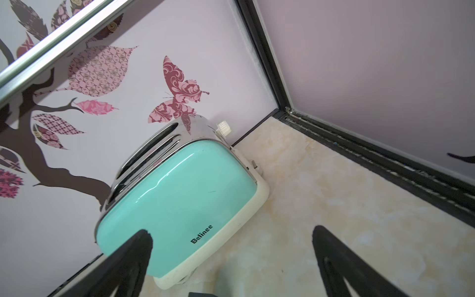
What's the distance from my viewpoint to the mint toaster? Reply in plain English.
Around 10.2 inches.
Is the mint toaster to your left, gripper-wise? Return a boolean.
True
